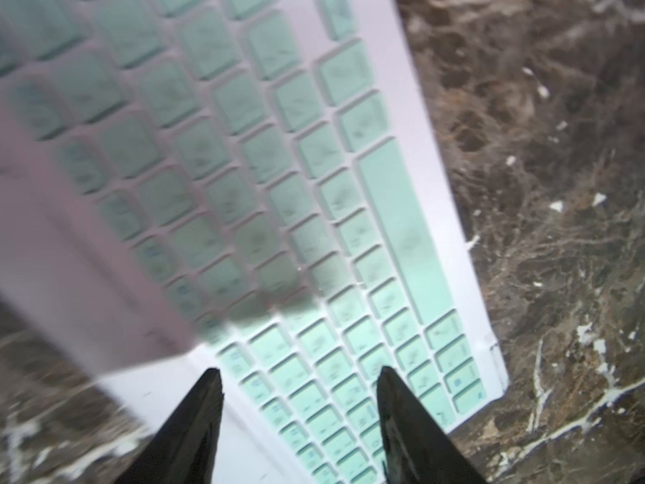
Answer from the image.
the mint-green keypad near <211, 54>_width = 0.6 inches
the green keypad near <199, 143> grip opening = 0.6 inches
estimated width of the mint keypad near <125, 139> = 0.6 inches
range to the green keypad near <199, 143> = 3.8 inches
